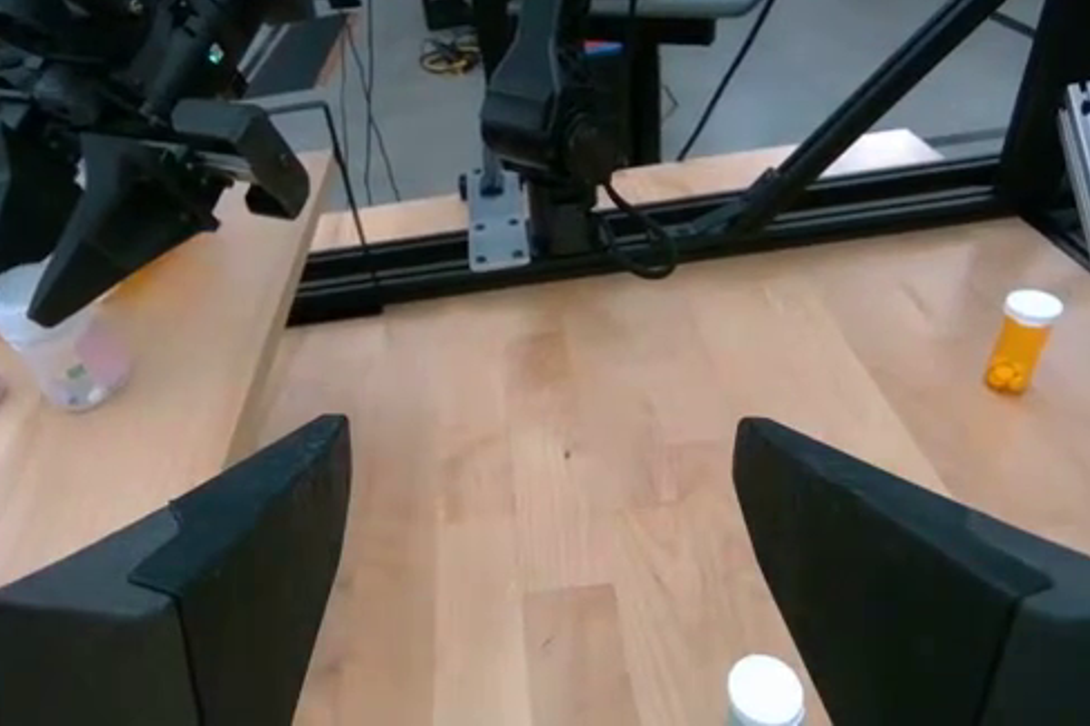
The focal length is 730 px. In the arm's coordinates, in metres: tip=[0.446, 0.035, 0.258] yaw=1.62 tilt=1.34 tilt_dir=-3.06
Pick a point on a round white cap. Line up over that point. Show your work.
Round white cap: pixel (1037, 309)
Spot straight below the gripper: below the image
Offset right in the image ≈ 0.279 m
Offset up in the image ≈ 0.260 m
Image right, in the arm's axes = (cos(yaw), sin(yaw)) = (cos(1.62), sin(1.62)) = (-0.049, 0.999)
Image up, in the arm's axes = (-sin(yaw), cos(yaw)) = (-0.999, -0.049)
Move = offset right * image right + offset up * image up = 0.279 * (-0.049, 0.999) + 0.260 * (-0.999, -0.049) = (-0.273, 0.266) m
Goal = tip + move = (0.446, 0.035) + (-0.273, 0.266) = (0.173, 0.301) m
Distance to move = sqrt((-0.273)^2 + 0.266^2) = 0.381 m
Lined up before moving (within 0.02 m)? 0.381 >= 0.02, so no
